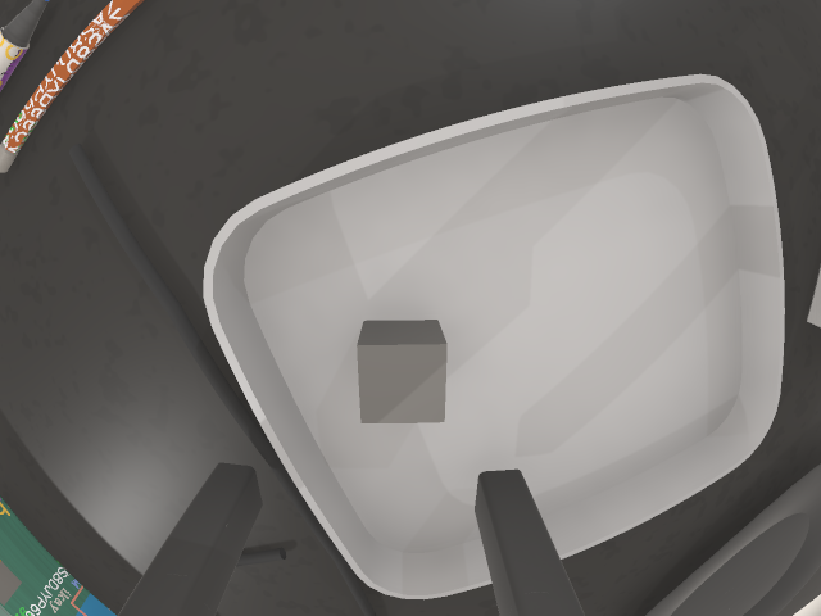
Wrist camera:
<question>What move in the plane perpendicular to the gripper's axis makes the tool tip face the plate seen at (x=757, y=561) head-on, in inches? A rough figure will do.</question>
<answer>9 to the right, then 5 down</answer>
<question>how far should the hand go to the side and up or down to be in front of the pencil seen at (x=63, y=76)
Use inches. A rough figure will do.</question>
<answer>4 to the left, then 5 up</answer>
<question>you need to point at the tray seen at (x=541, y=308) - up or down in your camera picture?</question>
<answer>up</answer>
<question>How far is the tray seen at (x=541, y=308) laterally from where the fingertips are, in inches? A rough figure will do.</question>
<answer>2 to the right</answer>
